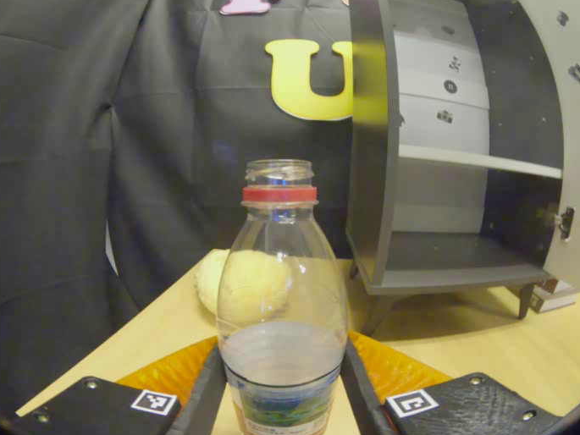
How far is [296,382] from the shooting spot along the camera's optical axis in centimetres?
9.2

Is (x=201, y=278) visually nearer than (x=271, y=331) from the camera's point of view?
No

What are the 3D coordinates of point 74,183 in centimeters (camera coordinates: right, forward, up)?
(-61.6, 59.1, 10.4)

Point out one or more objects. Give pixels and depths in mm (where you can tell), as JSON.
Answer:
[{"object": "bottle", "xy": [282, 301], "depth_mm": 94}, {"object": "cabinet", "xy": [447, 150]}, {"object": "table", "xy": [505, 353]}]

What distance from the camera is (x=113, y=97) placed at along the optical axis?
673 millimetres

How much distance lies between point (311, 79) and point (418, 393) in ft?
2.75

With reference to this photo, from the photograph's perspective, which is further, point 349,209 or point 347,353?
point 349,209

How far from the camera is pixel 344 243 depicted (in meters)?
0.81

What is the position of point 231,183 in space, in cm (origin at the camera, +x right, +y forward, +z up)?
(-17.3, 78.4, 11.5)

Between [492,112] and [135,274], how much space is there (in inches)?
49.95

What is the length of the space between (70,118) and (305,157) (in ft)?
2.35

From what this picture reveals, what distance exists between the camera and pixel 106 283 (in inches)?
28.40

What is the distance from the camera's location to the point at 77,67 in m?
0.49

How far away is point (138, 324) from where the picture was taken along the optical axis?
43.0 centimetres

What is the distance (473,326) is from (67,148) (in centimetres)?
111.3

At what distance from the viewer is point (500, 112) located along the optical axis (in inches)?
18.83

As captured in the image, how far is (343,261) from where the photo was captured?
804 mm

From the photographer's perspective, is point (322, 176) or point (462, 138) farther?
point (322, 176)
